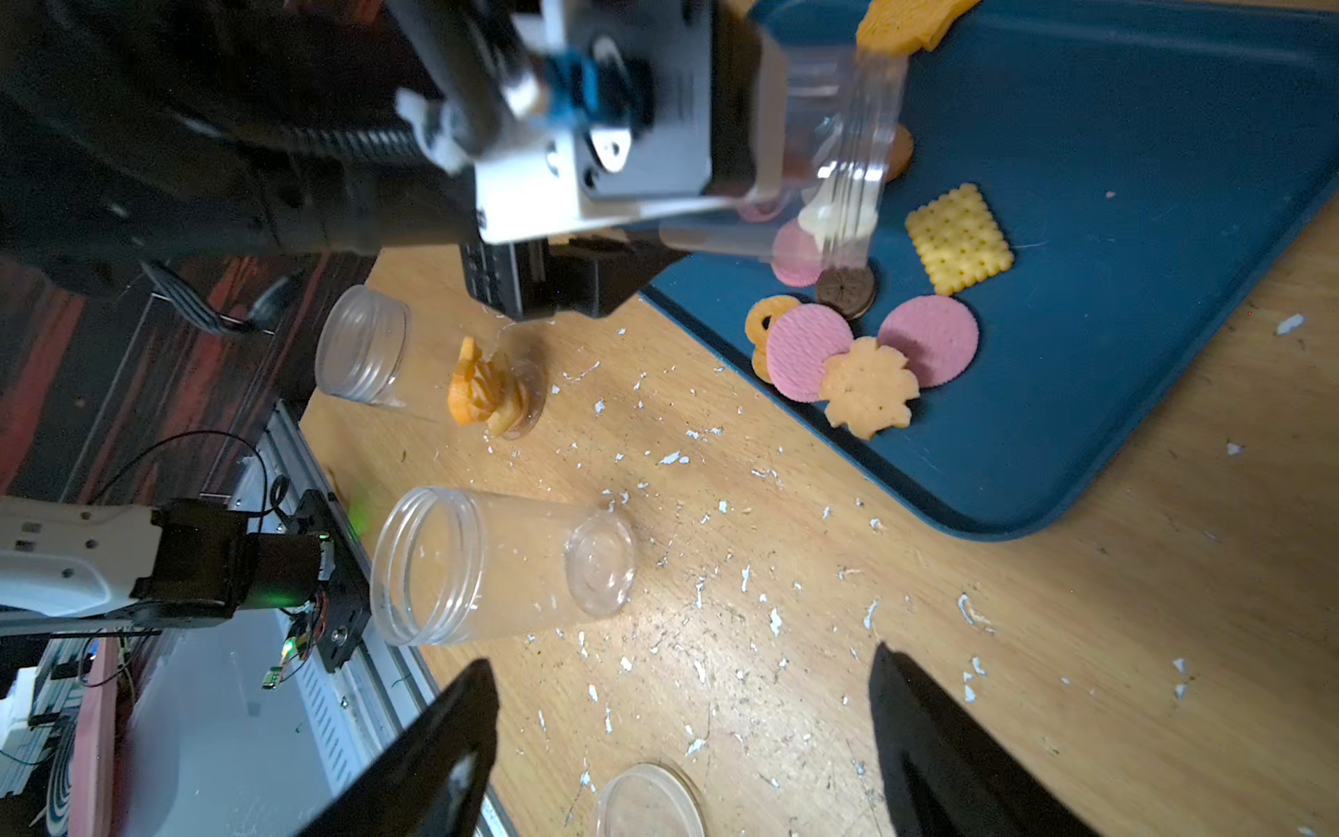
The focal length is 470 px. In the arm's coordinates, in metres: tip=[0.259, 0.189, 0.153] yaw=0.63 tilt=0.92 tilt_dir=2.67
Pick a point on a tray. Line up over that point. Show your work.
Tray: pixel (1159, 219)
Going straight down, the gripper lands at: (845, 630)
Offset right in the picture ≈ 0.139 m
Offset up in the picture ≈ 0.148 m
Picture right, in the arm's axes = (cos(yaw), sin(yaw)) = (cos(0.63), sin(0.63)) = (0.808, 0.589)
Picture up, in the arm's axes = (-sin(yaw), cos(yaw)) = (-0.589, 0.808)
Move = offset right × picture right + offset up × picture up = 0.139 × (0.808, 0.589) + 0.148 × (-0.589, 0.808) = (0.025, 0.201) m
Target = tip + move = (0.259, 0.189) + (0.025, 0.201) = (0.284, 0.390) m
Length of the move = √(0.025² + 0.201²) = 0.203 m
Lined up to begin with (within 0.02 m)? 0.203 ≥ 0.02, so no
